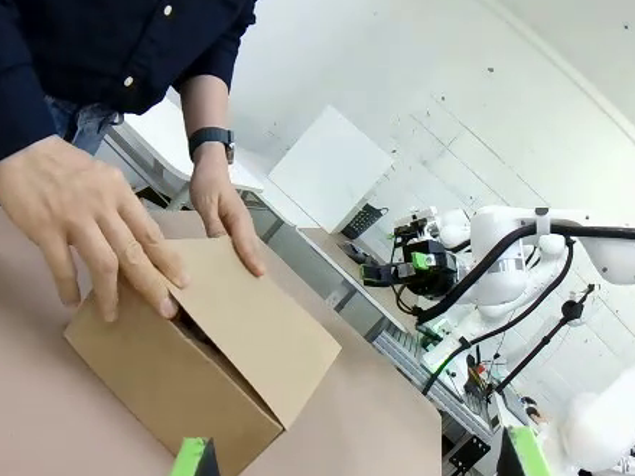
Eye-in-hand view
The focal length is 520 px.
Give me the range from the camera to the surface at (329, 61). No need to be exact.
~332 cm
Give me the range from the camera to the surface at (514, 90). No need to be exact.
~317 cm
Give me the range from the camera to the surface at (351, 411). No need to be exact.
~68 cm
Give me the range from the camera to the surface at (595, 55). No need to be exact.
~269 cm
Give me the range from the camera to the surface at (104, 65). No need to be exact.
~53 cm
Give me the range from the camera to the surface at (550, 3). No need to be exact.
~261 cm
